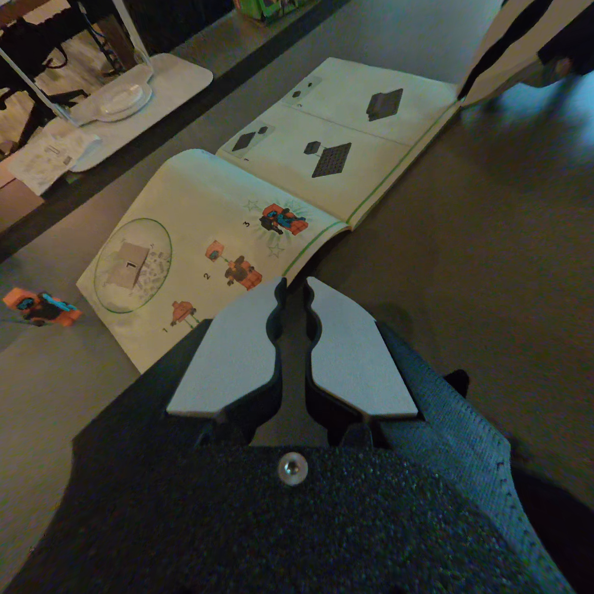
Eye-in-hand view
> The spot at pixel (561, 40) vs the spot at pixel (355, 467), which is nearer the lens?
spot at pixel (355, 467)
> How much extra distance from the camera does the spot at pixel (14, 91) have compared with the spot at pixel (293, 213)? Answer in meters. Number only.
1.262
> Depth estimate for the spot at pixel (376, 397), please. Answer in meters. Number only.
0.067
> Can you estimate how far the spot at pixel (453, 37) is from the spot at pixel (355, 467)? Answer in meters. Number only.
0.438
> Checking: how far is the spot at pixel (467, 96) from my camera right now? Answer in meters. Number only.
0.222
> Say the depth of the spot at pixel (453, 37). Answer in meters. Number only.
0.285
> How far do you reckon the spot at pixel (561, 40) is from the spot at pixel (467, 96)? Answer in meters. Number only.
0.061
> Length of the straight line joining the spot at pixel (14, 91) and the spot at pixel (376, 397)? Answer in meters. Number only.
2.487
